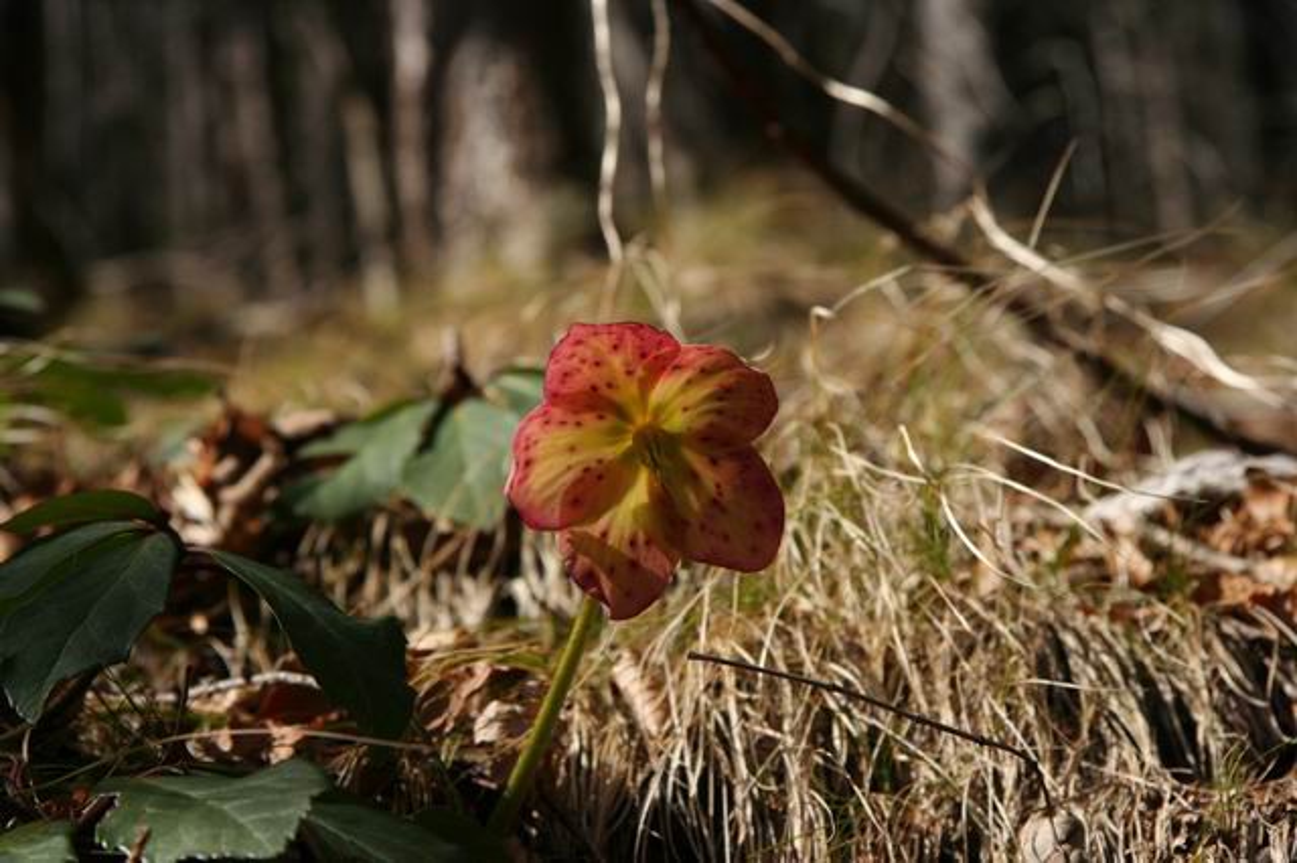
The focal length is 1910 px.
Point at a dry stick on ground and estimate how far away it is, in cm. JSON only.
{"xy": [886, 708], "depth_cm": 43.7}
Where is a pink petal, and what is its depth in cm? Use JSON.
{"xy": [625, 552], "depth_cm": 41.9}
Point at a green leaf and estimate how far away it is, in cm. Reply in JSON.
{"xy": [98, 383], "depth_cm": 64.6}
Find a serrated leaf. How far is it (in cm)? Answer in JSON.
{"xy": [337, 647], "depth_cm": 42.2}
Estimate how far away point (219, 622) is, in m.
0.61
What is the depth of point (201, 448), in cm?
66.6
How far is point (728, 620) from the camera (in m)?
0.54
